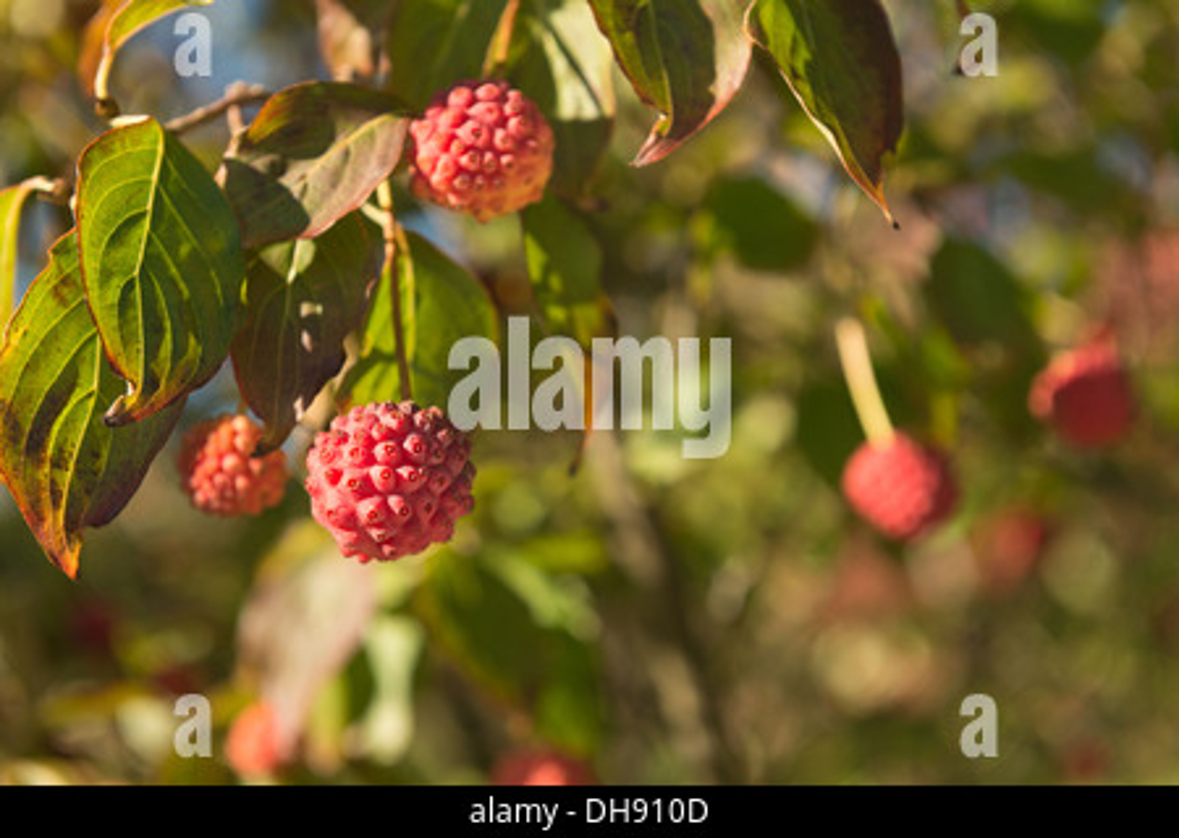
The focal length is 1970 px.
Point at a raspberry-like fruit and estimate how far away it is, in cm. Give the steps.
Location: (389, 480)
Edges: (313, 501), (470, 454)
Apparent size = √((470 - 313)² + (501 - 454)²) = 164 px
Real size ≈ 2.1 cm
Depth = focal length × real size / apparent size = 1970 × 2.1 / 164 = 25.2 cm
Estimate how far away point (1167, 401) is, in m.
0.493
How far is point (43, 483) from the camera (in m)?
0.244
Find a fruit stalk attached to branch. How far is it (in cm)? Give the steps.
Location: (863, 381)
Edges: (844, 318), (881, 443)
Apparent size = √((881 - 844)² + (443 - 318)²) = 130 px
Real size ≈ 2.5 cm
Depth = focal length × real size / apparent size = 1970 × 2.5 / 130 = 37.9 cm
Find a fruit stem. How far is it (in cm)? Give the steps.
Location: (396, 284)
Edges: (386, 182), (407, 399)
Apparent size = √((407 - 386)² + (399 - 182)²) = 218 px
Real size ≈ 2.9 cm
Depth = focal length × real size / apparent size = 1970 × 2.9 / 218 = 26.2 cm
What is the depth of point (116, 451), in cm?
24.4
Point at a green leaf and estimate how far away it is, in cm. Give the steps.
Location: (155, 265)
Edges: (140, 124), (174, 401)
Apparent size = √((174 - 140)² + (401 - 124)²) = 279 px
Real size ≈ 3.4 cm
Depth = focal length × real size / apparent size = 1970 × 3.4 / 279 = 24.0 cm
